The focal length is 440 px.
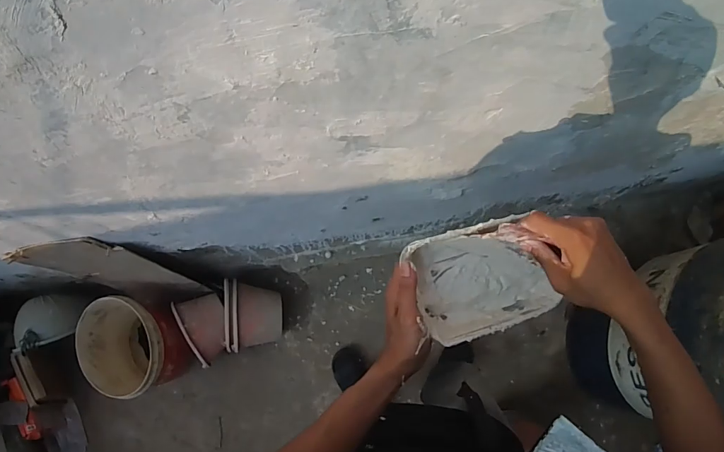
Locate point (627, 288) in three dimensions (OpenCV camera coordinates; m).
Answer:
(0.234, 0.058, 0.332)

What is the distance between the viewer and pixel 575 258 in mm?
346

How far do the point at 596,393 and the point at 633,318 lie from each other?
138.5 cm

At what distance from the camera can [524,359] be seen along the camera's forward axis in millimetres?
1456

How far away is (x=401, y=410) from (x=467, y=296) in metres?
0.173

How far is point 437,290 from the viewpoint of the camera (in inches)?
18.86

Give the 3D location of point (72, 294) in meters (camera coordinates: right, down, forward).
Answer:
(-1.086, 0.254, 1.332)

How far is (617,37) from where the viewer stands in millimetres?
433

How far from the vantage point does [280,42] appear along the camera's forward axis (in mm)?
397

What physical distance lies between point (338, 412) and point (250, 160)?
41.5 cm

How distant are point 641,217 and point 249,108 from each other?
5.410 ft

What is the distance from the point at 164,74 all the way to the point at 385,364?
38.2 centimetres

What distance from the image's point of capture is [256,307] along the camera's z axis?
1341mm

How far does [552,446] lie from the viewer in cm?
93.8

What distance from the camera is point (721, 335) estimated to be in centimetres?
64.5

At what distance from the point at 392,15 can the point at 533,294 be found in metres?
0.353

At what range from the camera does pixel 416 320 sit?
419mm

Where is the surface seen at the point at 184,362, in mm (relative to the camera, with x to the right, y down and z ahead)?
(-637, 476, 1386)
